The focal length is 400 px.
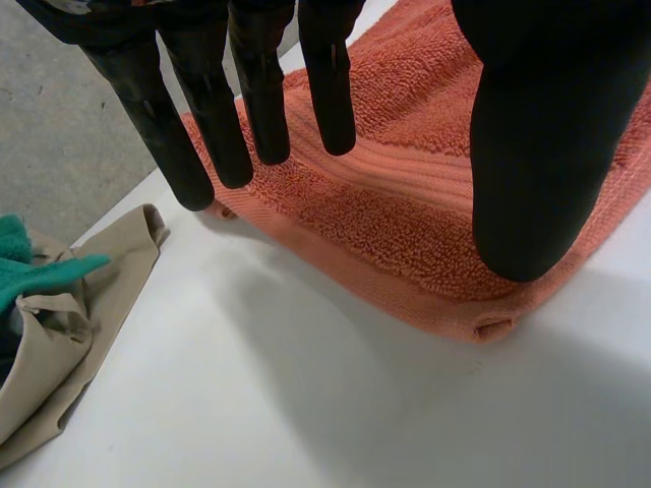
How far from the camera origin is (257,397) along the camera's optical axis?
0.142 meters

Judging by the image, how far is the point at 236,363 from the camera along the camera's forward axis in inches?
6.28

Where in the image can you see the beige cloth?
(61, 337)

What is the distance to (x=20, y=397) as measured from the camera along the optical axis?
184mm

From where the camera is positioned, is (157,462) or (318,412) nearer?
(318,412)

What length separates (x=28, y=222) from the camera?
0.499m

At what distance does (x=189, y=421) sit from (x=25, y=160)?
1.596ft

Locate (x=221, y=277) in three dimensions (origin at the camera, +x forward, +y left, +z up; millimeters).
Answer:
(211, 56, -16)

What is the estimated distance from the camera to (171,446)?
0.485 feet

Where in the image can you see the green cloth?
(20, 276)

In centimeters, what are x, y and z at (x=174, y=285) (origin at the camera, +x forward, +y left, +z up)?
(23.5, 9.0, -2.2)

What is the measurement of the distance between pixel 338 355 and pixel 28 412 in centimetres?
16.5

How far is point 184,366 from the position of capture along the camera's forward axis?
177mm

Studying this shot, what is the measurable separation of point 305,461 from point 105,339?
17.2 centimetres

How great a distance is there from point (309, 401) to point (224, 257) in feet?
0.381

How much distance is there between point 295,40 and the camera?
608mm

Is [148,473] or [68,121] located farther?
[68,121]

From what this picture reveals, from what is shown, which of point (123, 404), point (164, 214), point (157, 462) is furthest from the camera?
point (164, 214)

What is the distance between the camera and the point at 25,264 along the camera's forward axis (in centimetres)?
28.5
